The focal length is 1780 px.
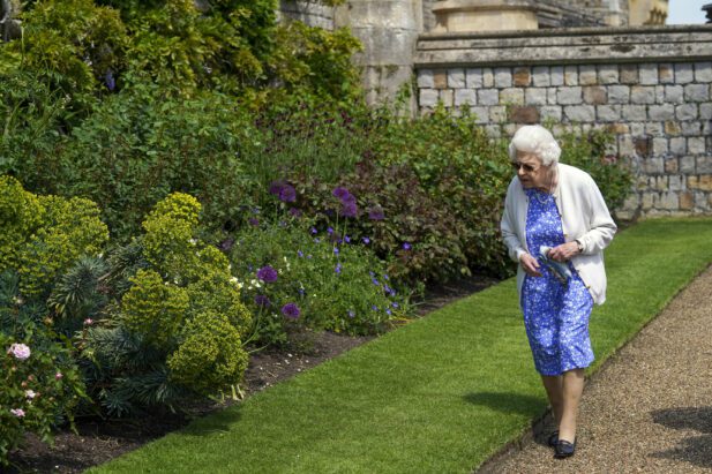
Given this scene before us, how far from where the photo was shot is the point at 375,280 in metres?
12.3

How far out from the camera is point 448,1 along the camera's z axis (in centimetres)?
2461

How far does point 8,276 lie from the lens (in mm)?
7716

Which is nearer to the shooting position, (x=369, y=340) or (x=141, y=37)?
(x=369, y=340)

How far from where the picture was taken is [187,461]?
7208 millimetres

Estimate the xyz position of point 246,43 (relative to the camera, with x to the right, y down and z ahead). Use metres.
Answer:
(-1.11, -1.97, 18.04)

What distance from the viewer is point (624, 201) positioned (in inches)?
872

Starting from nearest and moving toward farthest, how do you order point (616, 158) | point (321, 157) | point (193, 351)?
point (193, 351) < point (321, 157) < point (616, 158)

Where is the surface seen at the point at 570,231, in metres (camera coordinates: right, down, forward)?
(0.92, -0.02, 7.64)

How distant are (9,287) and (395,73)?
1463 cm

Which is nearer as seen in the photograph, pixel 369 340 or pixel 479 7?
pixel 369 340

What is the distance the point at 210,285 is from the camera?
8058mm

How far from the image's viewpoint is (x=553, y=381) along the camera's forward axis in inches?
307

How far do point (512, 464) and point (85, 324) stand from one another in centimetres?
197

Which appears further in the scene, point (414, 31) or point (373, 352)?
point (414, 31)

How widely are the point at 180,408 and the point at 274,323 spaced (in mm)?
2016

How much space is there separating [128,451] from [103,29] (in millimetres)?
8191

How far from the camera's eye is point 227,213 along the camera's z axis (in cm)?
1141

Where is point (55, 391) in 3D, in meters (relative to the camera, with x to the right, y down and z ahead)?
(-1.13, 0.58, 6.72)

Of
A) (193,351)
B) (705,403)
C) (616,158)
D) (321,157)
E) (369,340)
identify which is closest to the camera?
(193,351)

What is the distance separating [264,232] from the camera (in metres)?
11.6

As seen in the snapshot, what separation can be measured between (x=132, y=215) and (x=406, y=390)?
2.29 m

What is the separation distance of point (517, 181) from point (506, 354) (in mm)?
2681
